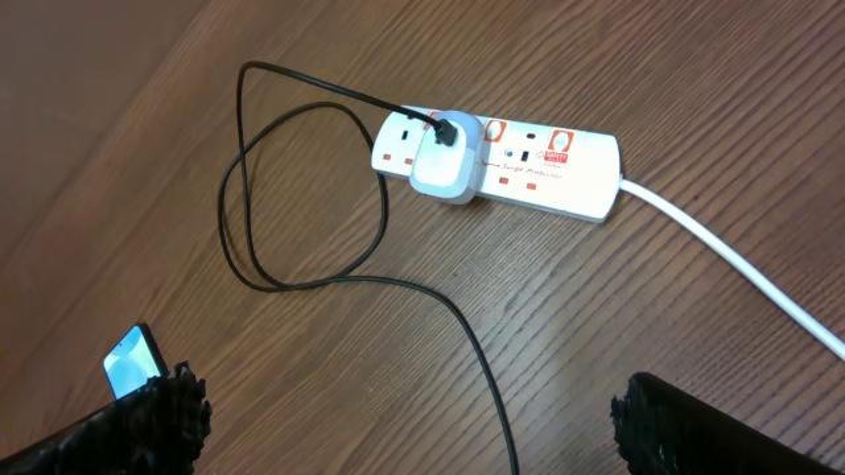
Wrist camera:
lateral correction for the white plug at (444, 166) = Right 1.8 cm
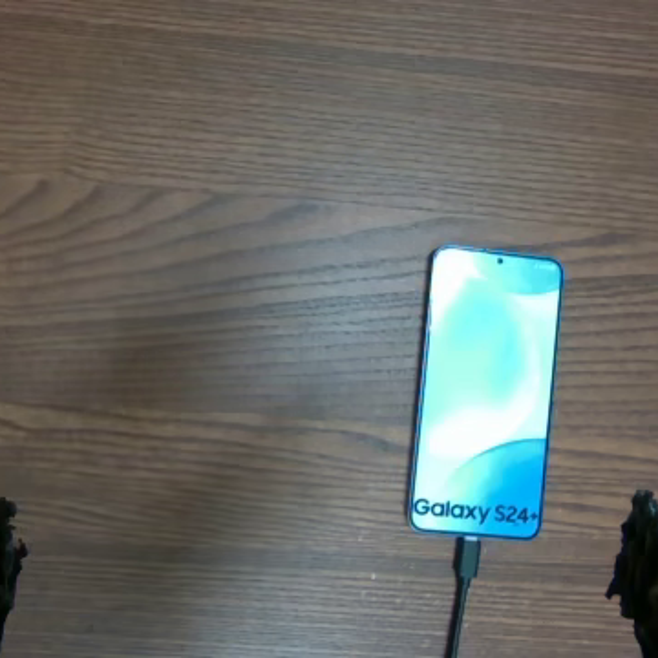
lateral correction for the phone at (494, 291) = Right 10.8 cm
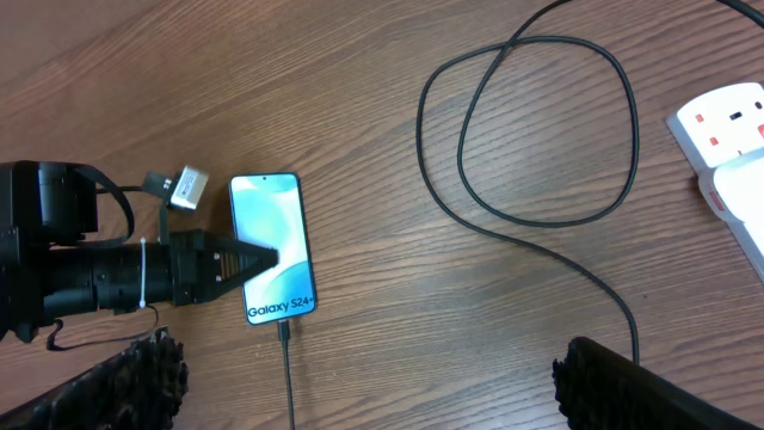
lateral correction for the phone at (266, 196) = Left 12.8 cm
